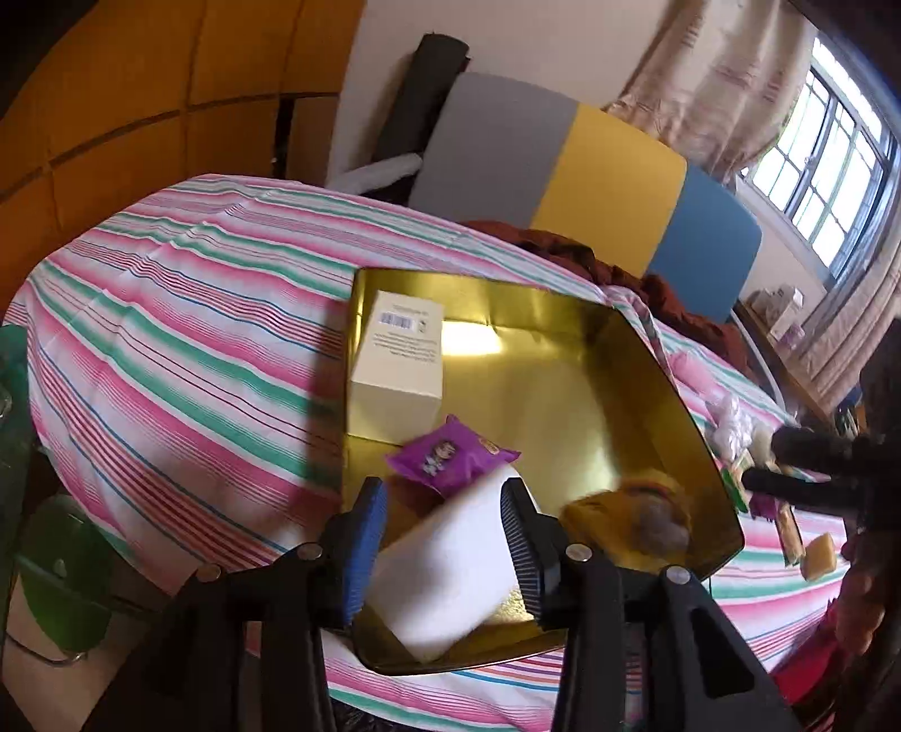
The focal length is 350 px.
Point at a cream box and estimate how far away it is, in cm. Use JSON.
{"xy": [397, 361], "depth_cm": 19.9}
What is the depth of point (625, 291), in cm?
52.4
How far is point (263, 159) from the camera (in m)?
0.804
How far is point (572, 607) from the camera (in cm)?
6.3
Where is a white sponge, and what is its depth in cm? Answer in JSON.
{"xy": [445, 569], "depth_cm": 13.8}
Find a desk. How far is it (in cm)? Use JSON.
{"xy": [169, 316], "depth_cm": 24.1}
